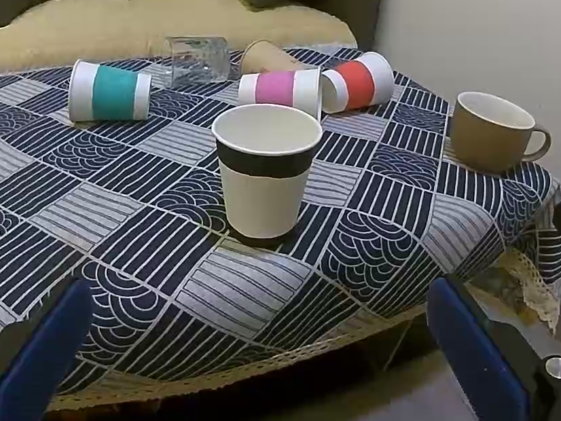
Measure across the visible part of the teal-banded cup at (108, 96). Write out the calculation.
Physical span ≈ 6.0 cm
Edges: (106, 120), (112, 67)
Span in the image = √((112 - 106)² + (120 - 67)²) = 53 px
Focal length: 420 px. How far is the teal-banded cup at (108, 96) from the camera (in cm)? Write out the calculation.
Depth = focal length × physical span / span in the image = 420 × 6.0 / 53 = 47.5 cm
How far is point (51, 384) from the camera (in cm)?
8.1
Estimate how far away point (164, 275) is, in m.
0.282
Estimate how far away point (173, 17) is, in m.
1.042
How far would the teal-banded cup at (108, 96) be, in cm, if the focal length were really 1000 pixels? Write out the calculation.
Depth = focal length × physical span / span in the image = 1000 × 6.0 / 53 = 113.2 cm
